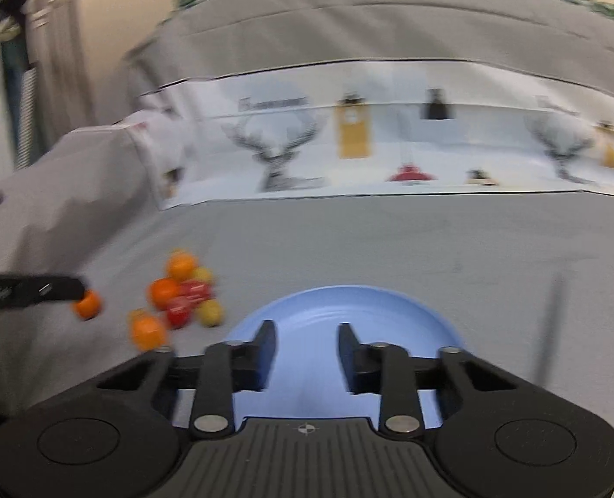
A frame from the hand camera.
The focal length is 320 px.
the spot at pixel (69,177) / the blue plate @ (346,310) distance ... 40.1 cm
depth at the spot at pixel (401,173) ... 57.8 cm
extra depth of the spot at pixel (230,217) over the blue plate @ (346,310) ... 21.0 cm
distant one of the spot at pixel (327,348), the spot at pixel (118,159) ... the spot at pixel (118,159)
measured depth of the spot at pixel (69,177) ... 35.5 cm
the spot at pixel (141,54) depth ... 59.9 cm
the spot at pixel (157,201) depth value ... 56.2 cm
